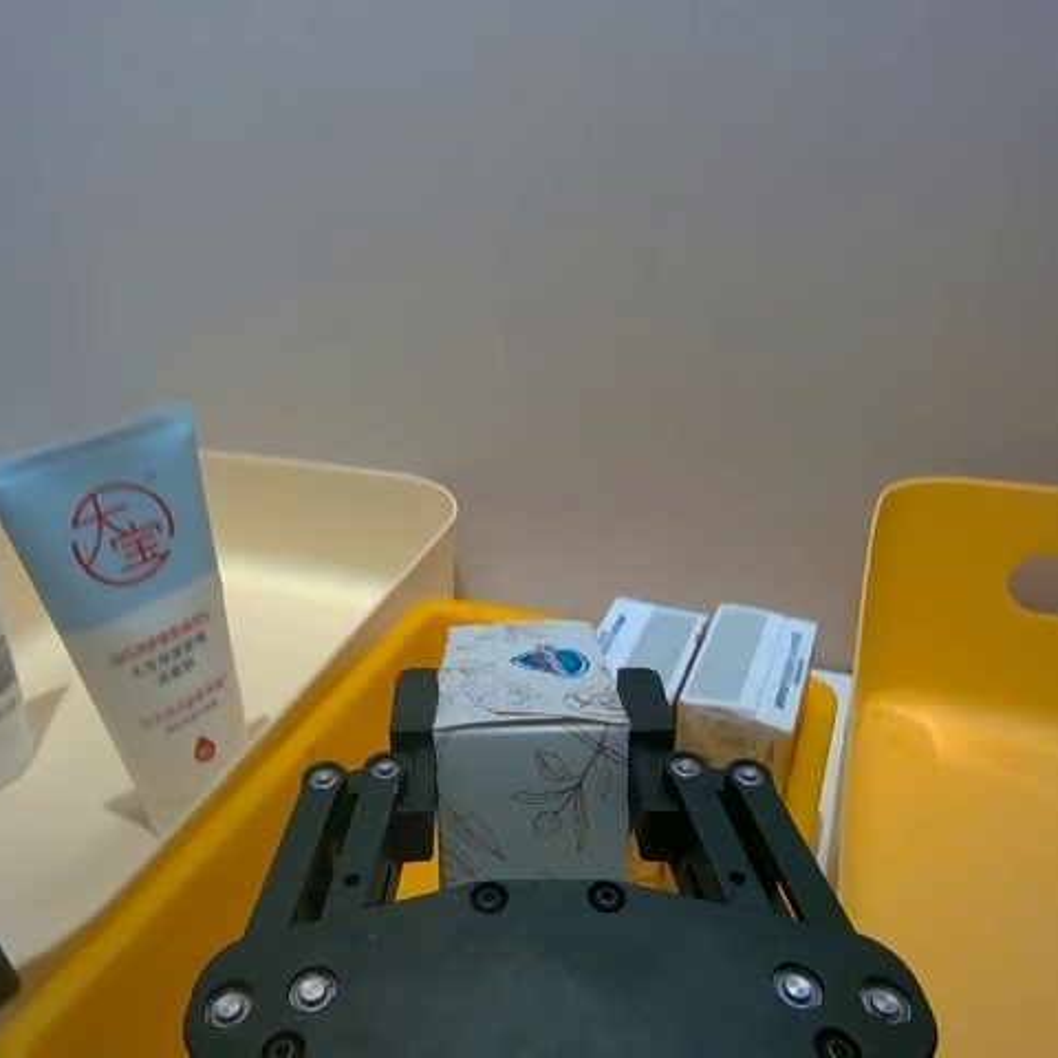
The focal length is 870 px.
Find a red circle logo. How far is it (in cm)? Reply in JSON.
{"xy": [124, 523], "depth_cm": 31.8}
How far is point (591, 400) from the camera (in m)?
0.44
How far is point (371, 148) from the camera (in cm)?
42.8
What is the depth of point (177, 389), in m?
0.55
